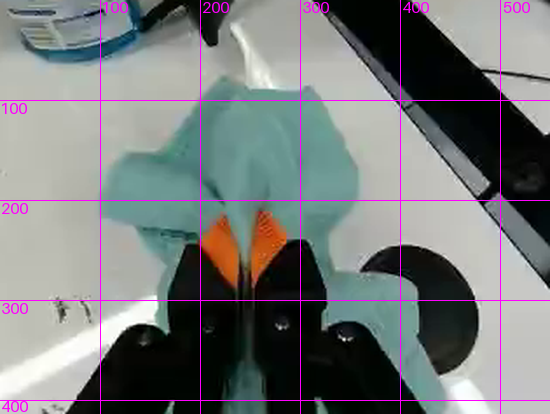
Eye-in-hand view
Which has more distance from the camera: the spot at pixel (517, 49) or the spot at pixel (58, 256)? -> spot at pixel (517, 49)
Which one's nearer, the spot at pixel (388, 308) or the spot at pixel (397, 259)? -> spot at pixel (388, 308)
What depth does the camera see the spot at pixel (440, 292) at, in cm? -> 32.6
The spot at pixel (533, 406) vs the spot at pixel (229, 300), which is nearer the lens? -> spot at pixel (229, 300)
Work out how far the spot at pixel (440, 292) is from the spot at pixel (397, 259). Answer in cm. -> 3.7
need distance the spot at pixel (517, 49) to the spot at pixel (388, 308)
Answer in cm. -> 33.1
